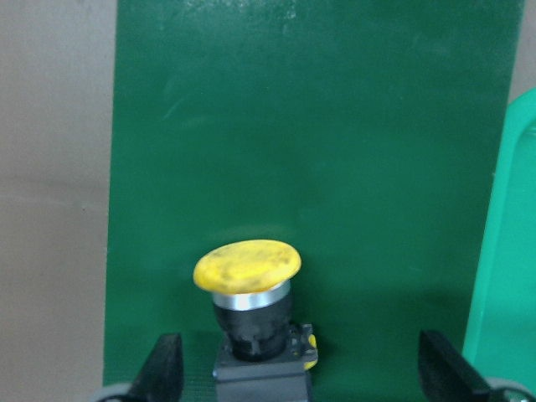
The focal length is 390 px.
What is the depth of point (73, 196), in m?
0.22
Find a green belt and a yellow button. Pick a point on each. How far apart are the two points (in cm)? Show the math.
Green belt: at (335, 126), depth ≈ 14.5 cm
Yellow button: at (248, 266), depth ≈ 14.4 cm
Difference across the image ≈ 6.2 cm
Depth difference = 14.5 − 14.4 = 0.1 cm
Total distance = √(difference across the image² + depth difference²) = √(6.2² + 0.1²) = 6.2 cm
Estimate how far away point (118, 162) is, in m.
0.15
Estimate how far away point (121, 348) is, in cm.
15.8
